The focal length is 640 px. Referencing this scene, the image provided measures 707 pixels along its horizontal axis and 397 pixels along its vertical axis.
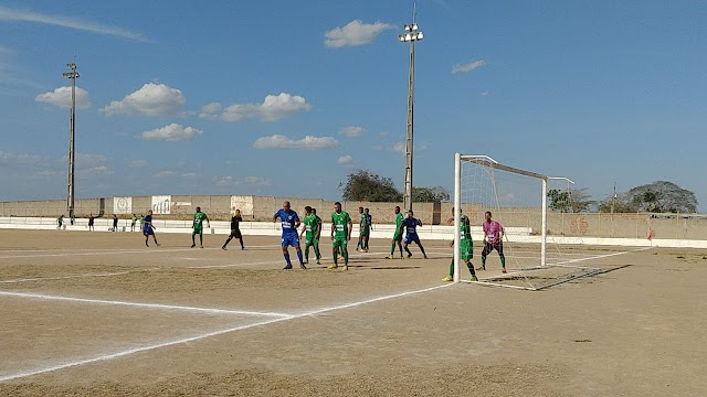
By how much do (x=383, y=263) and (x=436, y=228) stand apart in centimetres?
2774

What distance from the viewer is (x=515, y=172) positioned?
61.1ft

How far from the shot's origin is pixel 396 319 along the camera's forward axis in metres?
9.84

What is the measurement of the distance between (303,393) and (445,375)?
1538 mm

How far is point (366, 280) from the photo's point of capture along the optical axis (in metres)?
15.8

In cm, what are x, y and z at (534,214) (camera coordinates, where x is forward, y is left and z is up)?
(4772, -1344, -119)

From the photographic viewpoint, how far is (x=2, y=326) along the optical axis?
348 inches

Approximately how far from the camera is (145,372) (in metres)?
6.39

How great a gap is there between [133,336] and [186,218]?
220 ft

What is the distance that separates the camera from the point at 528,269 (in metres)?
20.0

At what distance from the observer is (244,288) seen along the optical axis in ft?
45.5

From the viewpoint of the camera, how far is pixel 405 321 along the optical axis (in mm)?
9656

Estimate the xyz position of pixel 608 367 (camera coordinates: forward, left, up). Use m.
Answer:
(6.91, -2.74, -1.83)

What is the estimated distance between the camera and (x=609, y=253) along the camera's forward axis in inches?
1243

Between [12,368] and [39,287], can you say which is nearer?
[12,368]

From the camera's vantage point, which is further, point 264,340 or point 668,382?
point 264,340

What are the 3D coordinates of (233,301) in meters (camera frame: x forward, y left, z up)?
(11.72, 2.19, -1.89)

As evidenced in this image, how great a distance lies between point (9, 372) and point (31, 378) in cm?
40

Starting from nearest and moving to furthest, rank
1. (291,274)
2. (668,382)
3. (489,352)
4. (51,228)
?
(668,382) < (489,352) < (291,274) < (51,228)

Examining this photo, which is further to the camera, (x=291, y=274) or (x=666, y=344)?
(x=291, y=274)

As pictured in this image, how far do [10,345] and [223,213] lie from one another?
6760 centimetres

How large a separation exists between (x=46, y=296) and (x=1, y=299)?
766mm

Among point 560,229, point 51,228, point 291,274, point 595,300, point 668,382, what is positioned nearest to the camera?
point 668,382
